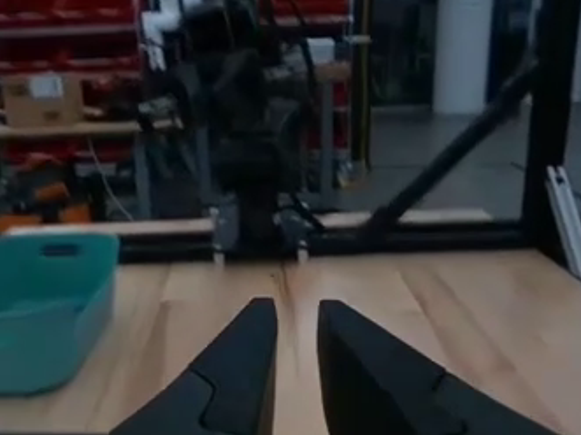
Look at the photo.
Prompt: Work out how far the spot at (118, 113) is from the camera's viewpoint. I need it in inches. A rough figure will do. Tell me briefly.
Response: In this image, the depth of the spot at (118, 113) is roughly 114 in.

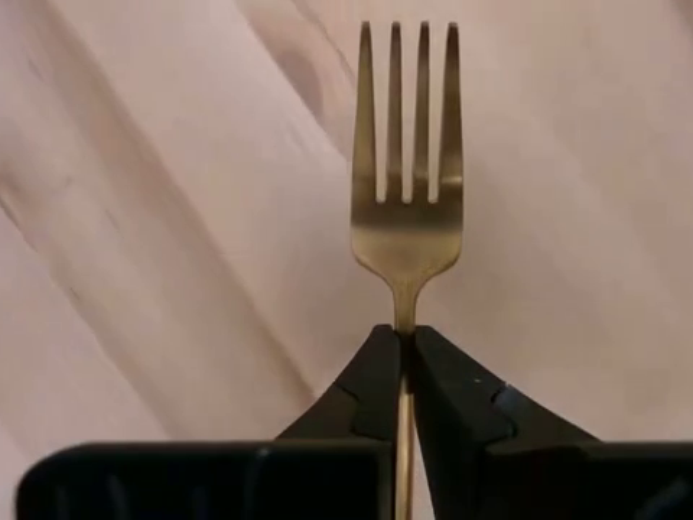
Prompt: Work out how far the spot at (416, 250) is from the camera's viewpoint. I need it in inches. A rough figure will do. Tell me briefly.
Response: In this image, the depth of the spot at (416, 250) is roughly 4 in.

